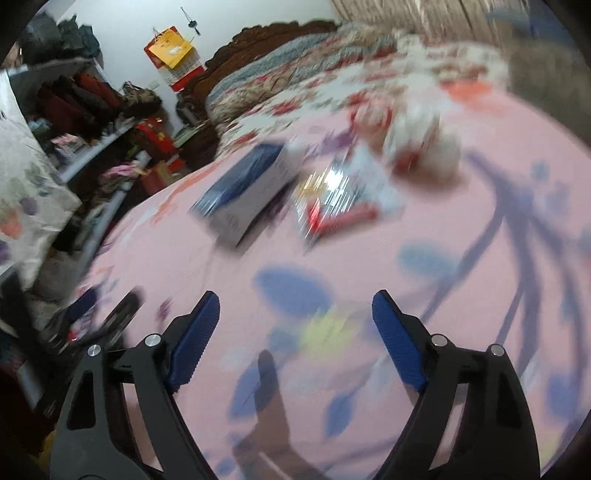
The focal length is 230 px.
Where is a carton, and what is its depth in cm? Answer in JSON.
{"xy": [248, 192], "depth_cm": 20.7}
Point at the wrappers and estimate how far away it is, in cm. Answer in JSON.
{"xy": [417, 140], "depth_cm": 14.6}
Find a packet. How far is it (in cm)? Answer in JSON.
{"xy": [340, 199], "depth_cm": 17.8}
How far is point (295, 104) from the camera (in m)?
0.818
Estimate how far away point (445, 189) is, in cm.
15.9
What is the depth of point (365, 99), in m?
0.560
